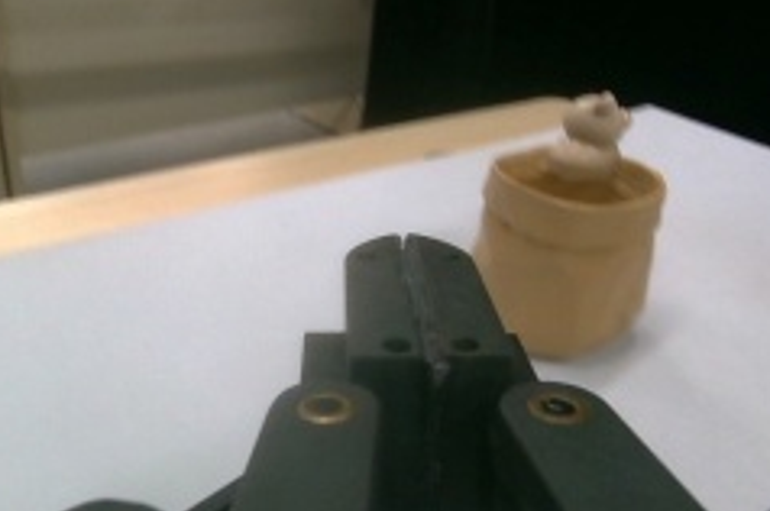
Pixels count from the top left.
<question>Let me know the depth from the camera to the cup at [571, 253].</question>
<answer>Looks like 28.2 centimeters.</answer>
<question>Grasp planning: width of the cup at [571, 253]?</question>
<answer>The cup at [571, 253]: about 7.4 centimeters.</answer>
